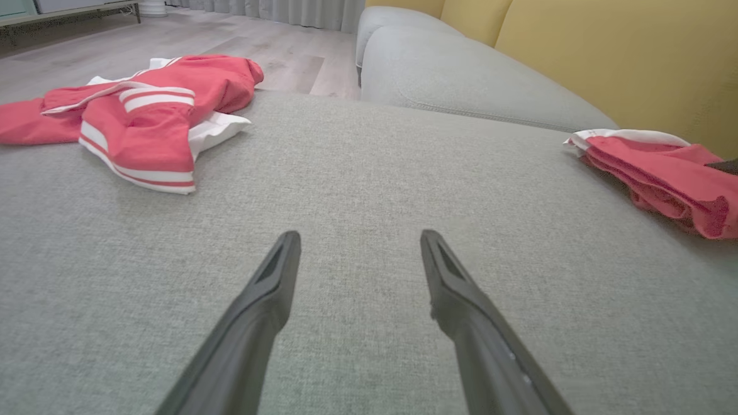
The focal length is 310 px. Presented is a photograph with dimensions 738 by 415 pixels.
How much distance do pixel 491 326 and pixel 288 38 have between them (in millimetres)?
3021

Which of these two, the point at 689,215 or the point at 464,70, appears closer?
the point at 689,215

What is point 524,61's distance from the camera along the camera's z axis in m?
1.245

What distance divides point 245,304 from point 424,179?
0.211 meters

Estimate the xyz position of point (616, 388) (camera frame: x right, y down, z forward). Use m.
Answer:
(0.128, 0.094, 0.154)

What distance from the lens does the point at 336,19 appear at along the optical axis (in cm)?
330.6

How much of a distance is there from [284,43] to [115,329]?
2.767 meters

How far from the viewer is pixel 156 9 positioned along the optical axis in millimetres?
2541

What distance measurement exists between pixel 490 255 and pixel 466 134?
197 mm

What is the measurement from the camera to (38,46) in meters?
1.561

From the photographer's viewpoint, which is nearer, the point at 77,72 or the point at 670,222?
the point at 670,222

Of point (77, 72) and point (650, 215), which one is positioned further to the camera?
point (77, 72)

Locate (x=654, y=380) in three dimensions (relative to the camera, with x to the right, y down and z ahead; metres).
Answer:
(0.154, 0.094, 0.160)

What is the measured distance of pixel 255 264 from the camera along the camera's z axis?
172 mm

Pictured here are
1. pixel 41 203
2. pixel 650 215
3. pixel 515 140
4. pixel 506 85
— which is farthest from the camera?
pixel 506 85

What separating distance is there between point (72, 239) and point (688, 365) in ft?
1.187

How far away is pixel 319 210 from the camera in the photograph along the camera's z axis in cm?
21.2

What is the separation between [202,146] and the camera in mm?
244

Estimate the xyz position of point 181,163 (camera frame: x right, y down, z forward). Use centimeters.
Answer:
(-11.9, -2.8, 19.0)

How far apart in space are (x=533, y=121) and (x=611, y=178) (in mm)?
365

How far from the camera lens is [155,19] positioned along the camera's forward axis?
245.4 cm

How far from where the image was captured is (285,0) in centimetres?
318.7

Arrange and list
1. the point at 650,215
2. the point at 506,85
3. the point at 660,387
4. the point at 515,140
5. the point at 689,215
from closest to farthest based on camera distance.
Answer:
the point at 660,387
the point at 689,215
the point at 650,215
the point at 515,140
the point at 506,85
